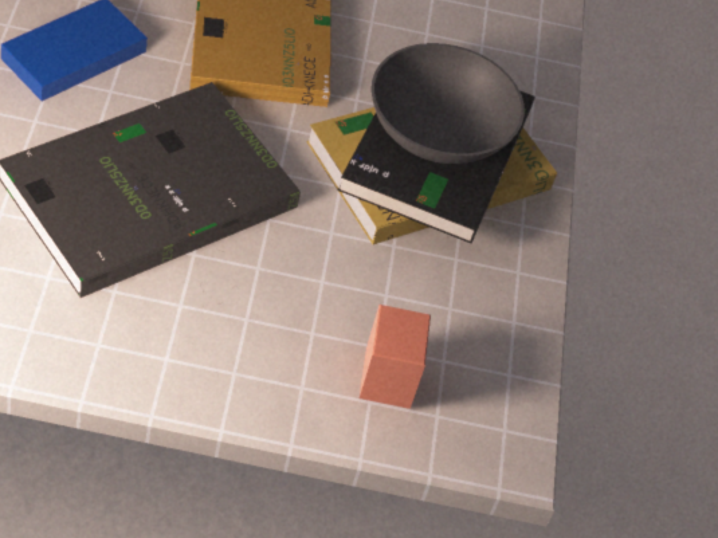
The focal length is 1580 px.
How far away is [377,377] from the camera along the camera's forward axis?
134.0cm

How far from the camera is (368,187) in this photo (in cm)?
146.3

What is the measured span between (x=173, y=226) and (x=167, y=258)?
3.0cm

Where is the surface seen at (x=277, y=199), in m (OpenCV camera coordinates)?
(-0.076, -0.065, 1.462)

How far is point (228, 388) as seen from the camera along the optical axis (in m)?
1.352

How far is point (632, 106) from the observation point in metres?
2.823

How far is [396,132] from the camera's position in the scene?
57.07 inches

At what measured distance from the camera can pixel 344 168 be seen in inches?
59.00

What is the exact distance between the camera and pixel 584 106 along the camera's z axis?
9.193 ft

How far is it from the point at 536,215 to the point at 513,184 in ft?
0.130

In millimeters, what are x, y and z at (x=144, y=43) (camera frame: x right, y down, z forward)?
(-214, -225, 1571)

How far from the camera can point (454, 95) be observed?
5.069 ft

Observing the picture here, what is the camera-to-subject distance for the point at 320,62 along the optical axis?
1.585 metres

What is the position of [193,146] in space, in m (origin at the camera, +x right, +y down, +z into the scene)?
(-0.155, -0.115, 1.485)
